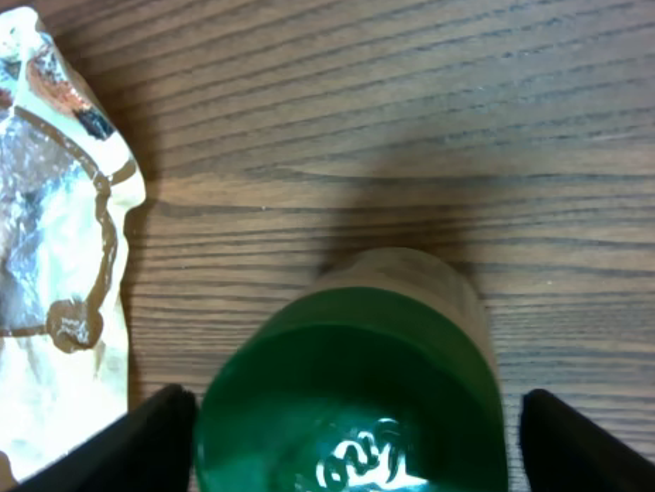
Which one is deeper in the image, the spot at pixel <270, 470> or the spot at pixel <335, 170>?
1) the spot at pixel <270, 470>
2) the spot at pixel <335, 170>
2
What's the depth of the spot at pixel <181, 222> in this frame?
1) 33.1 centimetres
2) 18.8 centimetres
2
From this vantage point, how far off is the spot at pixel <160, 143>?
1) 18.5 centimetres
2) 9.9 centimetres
1
